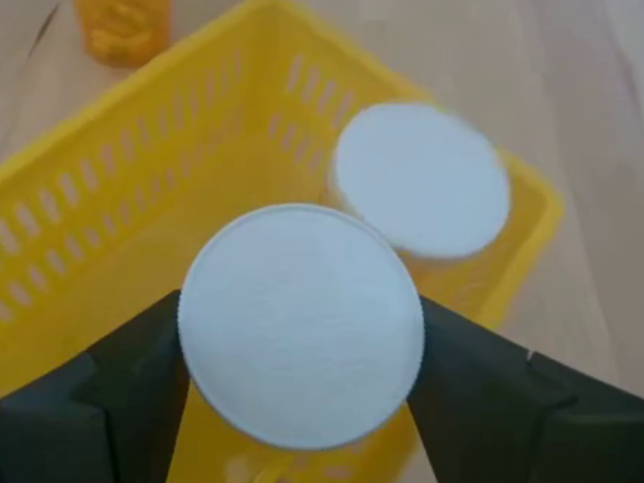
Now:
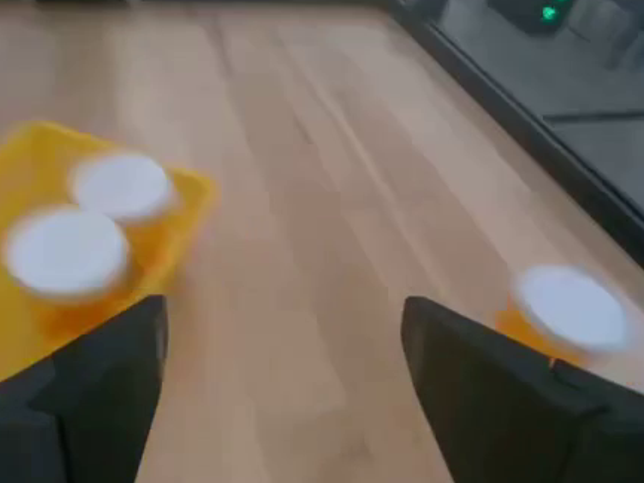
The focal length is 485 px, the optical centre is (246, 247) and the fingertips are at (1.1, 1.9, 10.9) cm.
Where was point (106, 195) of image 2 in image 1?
[385, 187]
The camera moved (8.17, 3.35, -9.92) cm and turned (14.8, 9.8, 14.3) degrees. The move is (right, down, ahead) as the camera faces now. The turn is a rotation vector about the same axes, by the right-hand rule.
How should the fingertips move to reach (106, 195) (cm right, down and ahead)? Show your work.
Match in image 1: (385, 187)
Lens distortion: small
With the camera's turn undone = (385, 187) rotated by (-14.8, -9.8, -14.3) degrees = (296, 291)
Parallax in x = 296 - 106 = 190 px
Pixels from centre = 296 - 246 = 50 px
Depth = (focal length * move right - pixels from centre * move ahead) / parallax = (485 * 8.17 - 50 * (-9.92)) / 190 = (3962.45 - (-496)) / 190 = 4458.45 / 190 = 23.5 cm
Right of the camera = (x - centre x) * depth / focal length = (106 - 246) * 23.5 / 485 = -6.8 cm
Down from the camera = (y - centre y) * depth / focal length = (195 - 247) * 23.5 / 485 = -2.5 cm
From the fingertips = (right, down, depth) - fingertips = (-6.8, -2.5, 23.5) - (1.1, 1.9, 10.9) = (-7.9, -4.4, 12.6) cm
Between the fingers? no
